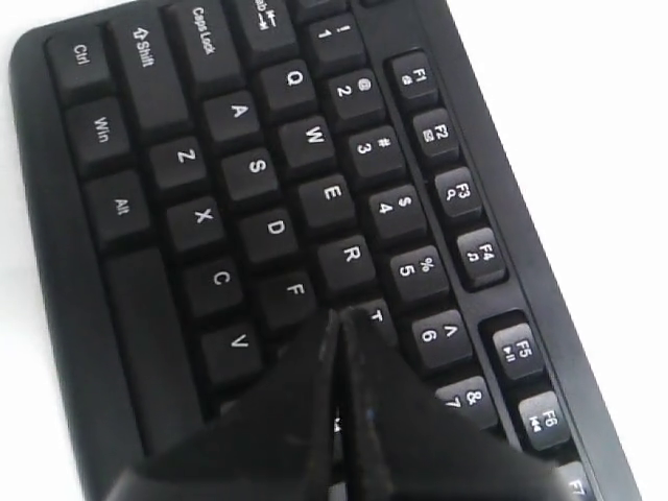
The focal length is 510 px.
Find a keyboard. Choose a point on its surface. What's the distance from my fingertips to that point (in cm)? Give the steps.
Where the fingertips would meet: pixel (339, 373), depth ~ 12.0 cm
Keyboard: pixel (244, 166), depth ~ 15.2 cm
Ahead = object depth - fingertip depth = 15.2 - 12.0 = 3.2 cm
Right of the fingertips ~ -2.8 cm
Down from the fingertips ~ -5.2 cm
Straight-line distance = sqrt(ahead**2 + right**2 + down**2) = sqrt(3.2**2 + (-2.8)**2 + (-5.2)**2) = 6.7 cm
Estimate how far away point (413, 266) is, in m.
0.148
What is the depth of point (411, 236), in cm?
15.1
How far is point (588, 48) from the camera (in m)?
0.184
